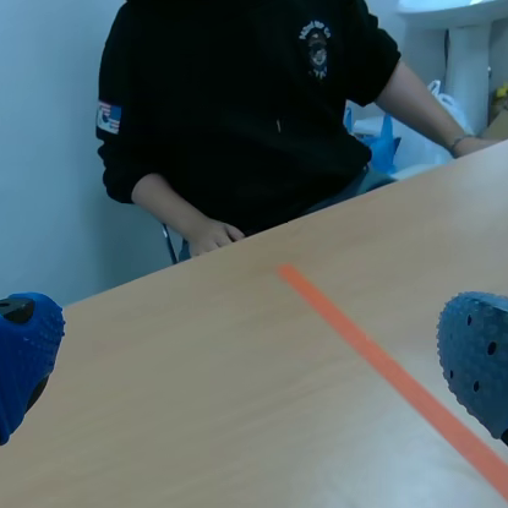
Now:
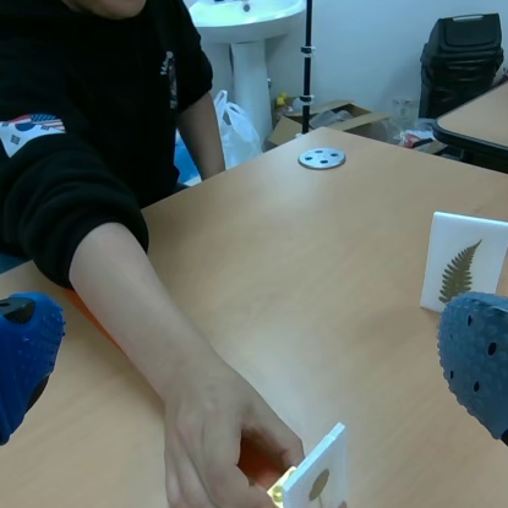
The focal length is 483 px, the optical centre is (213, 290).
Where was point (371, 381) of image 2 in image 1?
out of view
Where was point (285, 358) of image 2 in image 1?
out of view
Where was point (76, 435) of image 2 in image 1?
[292, 417]
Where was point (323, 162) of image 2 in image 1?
out of view
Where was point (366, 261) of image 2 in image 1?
out of view
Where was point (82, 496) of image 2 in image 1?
[299, 482]
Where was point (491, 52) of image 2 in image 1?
out of view
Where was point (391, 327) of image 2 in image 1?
out of view
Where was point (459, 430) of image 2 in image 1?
out of view
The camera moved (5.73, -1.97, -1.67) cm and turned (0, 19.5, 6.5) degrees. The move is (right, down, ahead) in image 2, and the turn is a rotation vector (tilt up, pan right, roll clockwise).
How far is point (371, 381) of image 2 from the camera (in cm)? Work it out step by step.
Same point in image 1: out of view, so can't triangulate
Depth by eye ~ 42.2 cm
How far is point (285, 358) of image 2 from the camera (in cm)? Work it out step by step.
Same point in image 1: out of view, so can't triangulate
Depth by eye ~ 45.3 cm
